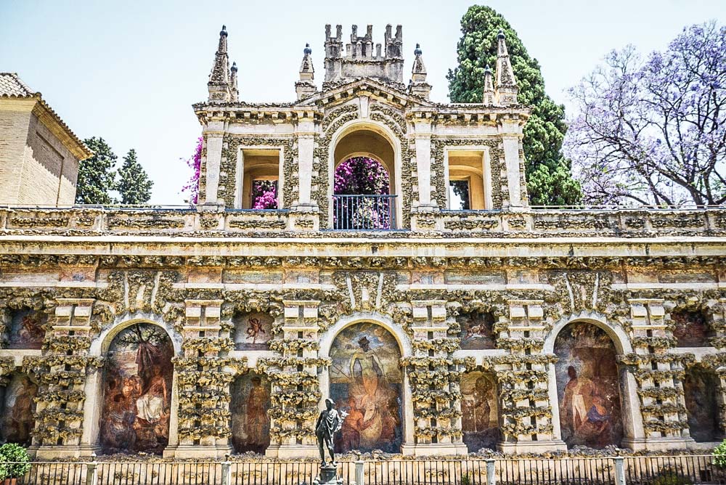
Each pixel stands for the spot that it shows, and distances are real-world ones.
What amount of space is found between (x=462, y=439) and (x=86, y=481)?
10310 millimetres

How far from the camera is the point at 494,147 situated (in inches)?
732

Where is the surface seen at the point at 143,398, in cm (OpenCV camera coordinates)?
(-666, 474, 1656)

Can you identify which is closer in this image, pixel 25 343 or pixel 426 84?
pixel 25 343

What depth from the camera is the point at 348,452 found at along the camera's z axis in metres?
16.2

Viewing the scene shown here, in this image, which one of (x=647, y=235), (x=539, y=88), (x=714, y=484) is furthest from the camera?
(x=539, y=88)

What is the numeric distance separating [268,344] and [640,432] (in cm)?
1136

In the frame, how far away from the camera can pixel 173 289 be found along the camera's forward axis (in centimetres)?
1677

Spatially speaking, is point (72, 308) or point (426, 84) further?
point (426, 84)

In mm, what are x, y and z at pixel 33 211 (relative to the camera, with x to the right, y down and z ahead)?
(-10437, -978, 17312)

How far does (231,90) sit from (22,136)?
7.74 meters

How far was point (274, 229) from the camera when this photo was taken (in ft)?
57.3

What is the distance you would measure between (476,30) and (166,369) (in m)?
23.2

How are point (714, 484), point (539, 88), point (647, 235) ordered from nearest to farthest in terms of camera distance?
point (714, 484) → point (647, 235) → point (539, 88)

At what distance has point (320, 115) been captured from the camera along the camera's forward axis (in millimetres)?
18531

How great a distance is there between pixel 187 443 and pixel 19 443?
5.22 metres

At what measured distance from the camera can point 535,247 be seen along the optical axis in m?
17.0

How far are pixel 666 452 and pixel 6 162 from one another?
77.6ft

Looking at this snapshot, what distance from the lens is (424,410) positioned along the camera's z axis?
15.9m

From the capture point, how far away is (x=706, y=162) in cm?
2581

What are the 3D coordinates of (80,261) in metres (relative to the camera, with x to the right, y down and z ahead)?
(-8.63, 0.57, 16.72)

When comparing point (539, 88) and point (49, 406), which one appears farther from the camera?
point (539, 88)

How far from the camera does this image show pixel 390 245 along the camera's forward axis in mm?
16797
